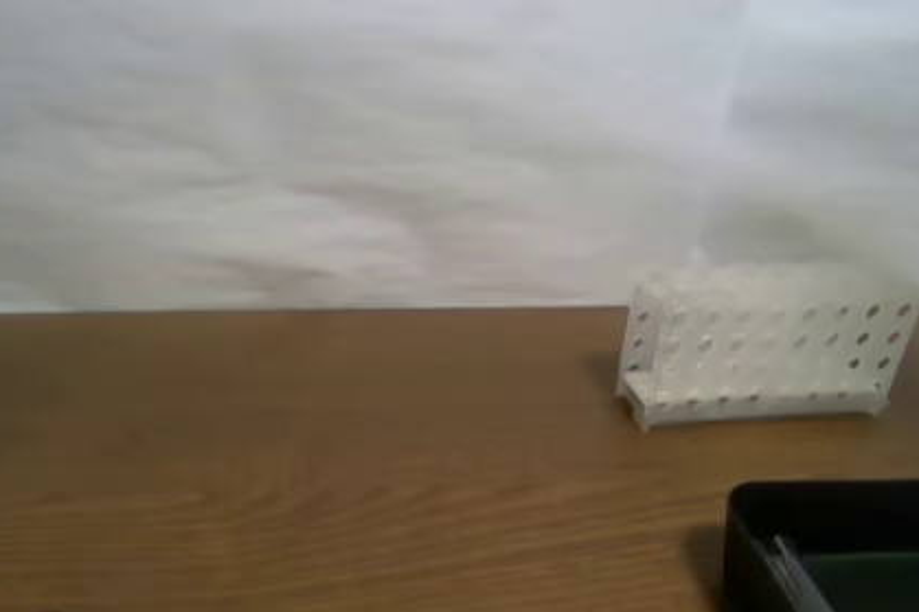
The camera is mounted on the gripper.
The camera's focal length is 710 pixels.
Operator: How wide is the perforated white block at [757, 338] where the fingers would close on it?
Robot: Approximately 10.1 cm.
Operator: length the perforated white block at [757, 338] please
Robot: It's 18.4 cm long.
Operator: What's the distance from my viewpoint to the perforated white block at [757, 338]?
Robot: The camera is 45.0 cm from the perforated white block at [757, 338].
